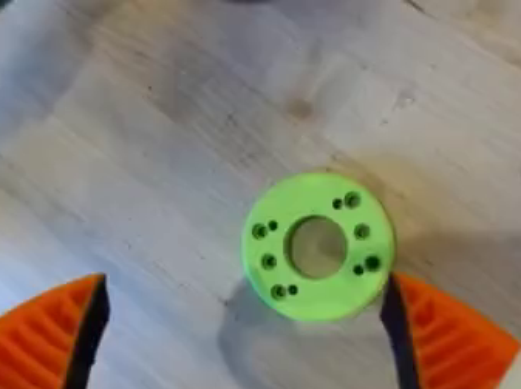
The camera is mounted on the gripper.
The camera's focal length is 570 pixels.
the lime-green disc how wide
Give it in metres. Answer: 0.087 m
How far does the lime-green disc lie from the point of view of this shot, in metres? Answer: 0.344 m
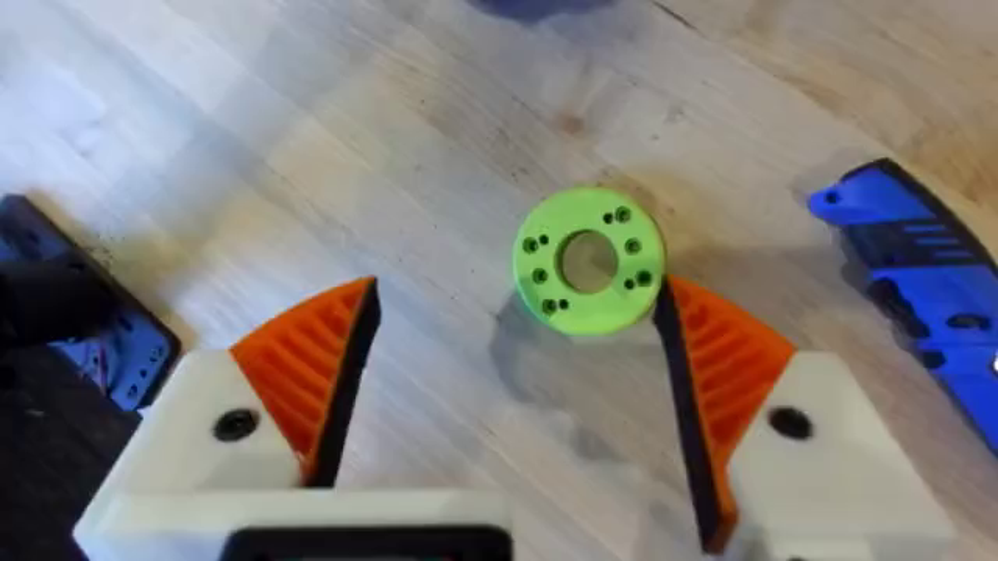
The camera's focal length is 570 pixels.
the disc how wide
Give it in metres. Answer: 0.088 m
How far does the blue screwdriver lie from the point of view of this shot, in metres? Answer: 0.281 m
